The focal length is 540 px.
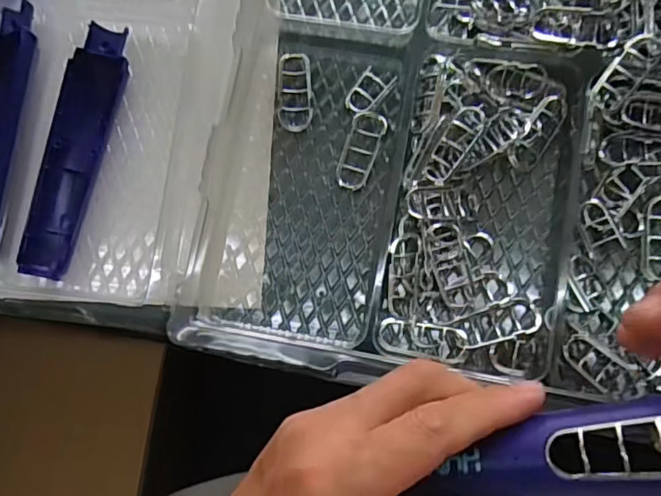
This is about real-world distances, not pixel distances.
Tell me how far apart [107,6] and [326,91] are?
169 millimetres

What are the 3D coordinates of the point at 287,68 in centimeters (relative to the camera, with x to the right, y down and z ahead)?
(-2.9, -12.1, 36.4)

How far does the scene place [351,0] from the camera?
374 millimetres

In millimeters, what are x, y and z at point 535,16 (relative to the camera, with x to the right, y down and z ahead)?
(132, -149, 349)

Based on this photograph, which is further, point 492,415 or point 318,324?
point 318,324

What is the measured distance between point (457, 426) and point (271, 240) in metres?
0.186

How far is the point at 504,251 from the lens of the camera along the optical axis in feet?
1.113

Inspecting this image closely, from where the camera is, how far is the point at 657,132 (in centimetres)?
33.7

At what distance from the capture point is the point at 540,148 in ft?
1.135

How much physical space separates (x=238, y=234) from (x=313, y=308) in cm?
6.7

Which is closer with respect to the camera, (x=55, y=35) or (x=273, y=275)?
(x=273, y=275)

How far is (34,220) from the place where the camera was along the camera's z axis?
1.140 ft

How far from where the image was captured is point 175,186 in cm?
34.3

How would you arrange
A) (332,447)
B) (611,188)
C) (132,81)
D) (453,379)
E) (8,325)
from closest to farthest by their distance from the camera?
(332,447)
(453,379)
(611,188)
(132,81)
(8,325)

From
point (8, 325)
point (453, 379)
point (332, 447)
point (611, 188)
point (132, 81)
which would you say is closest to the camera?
point (332, 447)

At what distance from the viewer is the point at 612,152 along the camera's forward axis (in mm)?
341

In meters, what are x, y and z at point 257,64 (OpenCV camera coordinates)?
(-0.049, -0.122, 0.360)

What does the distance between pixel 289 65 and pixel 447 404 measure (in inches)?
9.90

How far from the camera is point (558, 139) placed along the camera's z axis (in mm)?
344

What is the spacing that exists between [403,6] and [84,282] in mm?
282

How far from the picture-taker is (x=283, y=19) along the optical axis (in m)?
0.367

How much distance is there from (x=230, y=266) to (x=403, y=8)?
0.210 meters

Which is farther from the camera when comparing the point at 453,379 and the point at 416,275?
the point at 416,275
